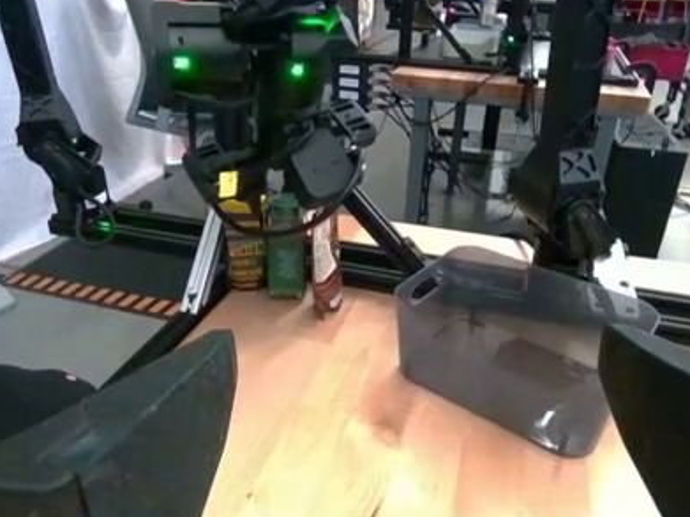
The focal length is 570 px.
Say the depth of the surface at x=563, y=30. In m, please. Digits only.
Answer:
0.486
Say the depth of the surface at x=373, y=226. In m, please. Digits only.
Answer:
0.627
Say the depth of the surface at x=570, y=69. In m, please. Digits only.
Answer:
0.492
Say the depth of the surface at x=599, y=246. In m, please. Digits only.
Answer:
0.550
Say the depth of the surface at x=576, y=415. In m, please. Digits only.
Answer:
0.417
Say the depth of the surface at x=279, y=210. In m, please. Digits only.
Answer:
0.590
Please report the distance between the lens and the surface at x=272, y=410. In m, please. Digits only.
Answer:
0.484
